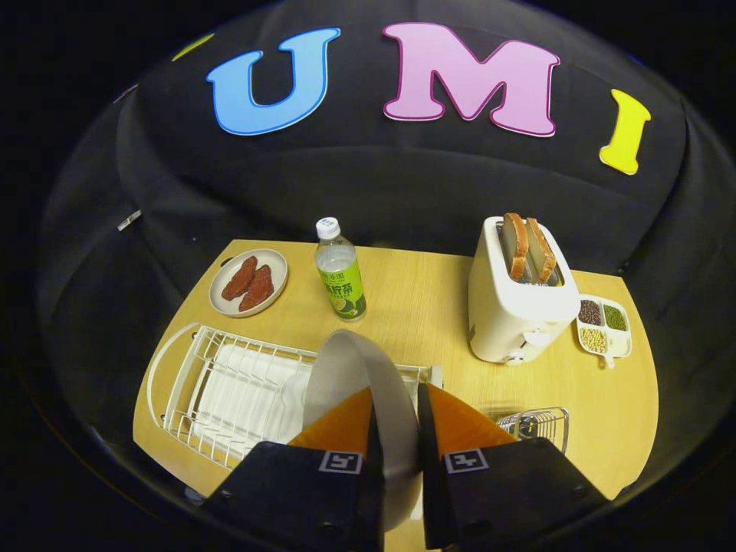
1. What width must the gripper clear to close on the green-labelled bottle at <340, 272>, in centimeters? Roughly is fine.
5cm.
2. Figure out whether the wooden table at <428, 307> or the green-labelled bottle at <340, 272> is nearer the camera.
The green-labelled bottle.
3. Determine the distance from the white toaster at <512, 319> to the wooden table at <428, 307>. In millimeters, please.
202mm.
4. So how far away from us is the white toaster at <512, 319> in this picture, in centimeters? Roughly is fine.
27cm.
